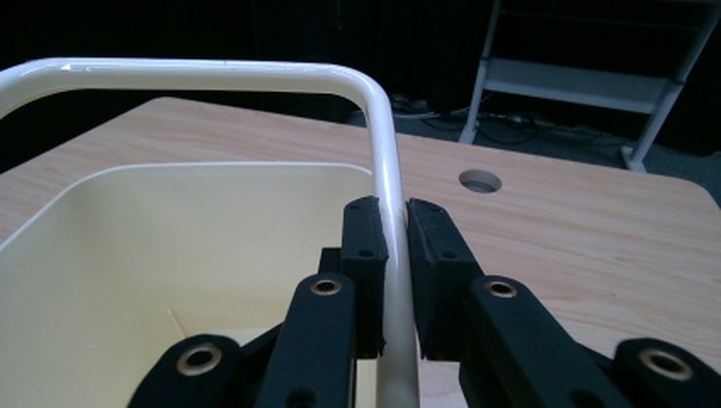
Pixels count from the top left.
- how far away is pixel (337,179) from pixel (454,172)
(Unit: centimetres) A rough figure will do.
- Around 29 cm.
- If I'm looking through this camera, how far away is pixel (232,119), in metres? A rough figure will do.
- Around 0.56 m.
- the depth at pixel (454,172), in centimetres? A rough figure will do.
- Around 45 cm.
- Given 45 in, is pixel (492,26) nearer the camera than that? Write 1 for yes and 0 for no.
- 0
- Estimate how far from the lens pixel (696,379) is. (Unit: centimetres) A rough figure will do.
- Around 5 cm.
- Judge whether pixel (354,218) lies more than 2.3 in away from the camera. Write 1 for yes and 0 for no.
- 1
